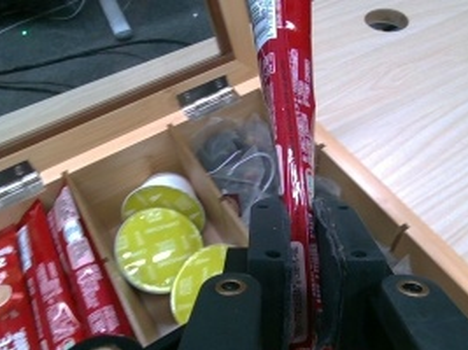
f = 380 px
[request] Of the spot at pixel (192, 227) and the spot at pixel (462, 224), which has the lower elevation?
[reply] the spot at pixel (462, 224)
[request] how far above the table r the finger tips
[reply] about 14.6 centimeters
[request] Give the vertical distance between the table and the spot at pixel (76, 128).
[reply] about 8.6 centimeters
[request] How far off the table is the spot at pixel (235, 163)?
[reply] about 6.2 centimeters
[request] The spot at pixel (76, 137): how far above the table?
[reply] about 8.2 centimeters
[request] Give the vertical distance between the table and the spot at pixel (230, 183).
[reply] about 6.4 centimeters
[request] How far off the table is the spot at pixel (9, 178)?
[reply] about 7.6 centimeters
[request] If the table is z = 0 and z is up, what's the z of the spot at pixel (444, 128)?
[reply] about 0.0 centimeters
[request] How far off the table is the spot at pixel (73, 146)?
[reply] about 7.8 centimeters
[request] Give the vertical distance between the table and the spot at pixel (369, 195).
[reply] about 7.4 centimeters
